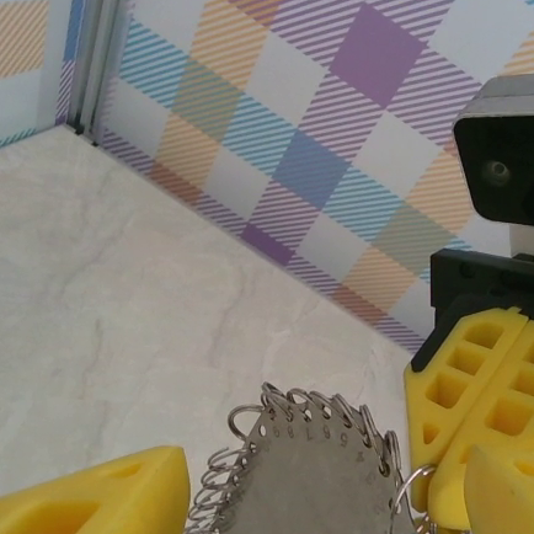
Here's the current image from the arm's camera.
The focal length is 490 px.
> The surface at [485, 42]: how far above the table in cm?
38 centimeters
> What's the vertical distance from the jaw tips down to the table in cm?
36 centimeters
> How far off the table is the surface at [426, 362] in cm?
35 centimeters
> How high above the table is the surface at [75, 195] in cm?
0 centimeters
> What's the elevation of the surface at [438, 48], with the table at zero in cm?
34 centimeters
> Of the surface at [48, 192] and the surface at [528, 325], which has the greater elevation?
the surface at [528, 325]
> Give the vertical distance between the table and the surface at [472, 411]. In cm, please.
36 centimeters
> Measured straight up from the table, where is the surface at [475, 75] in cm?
34 centimeters
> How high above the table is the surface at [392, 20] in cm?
34 centimeters
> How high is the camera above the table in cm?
44 centimeters
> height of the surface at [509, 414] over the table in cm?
36 centimeters
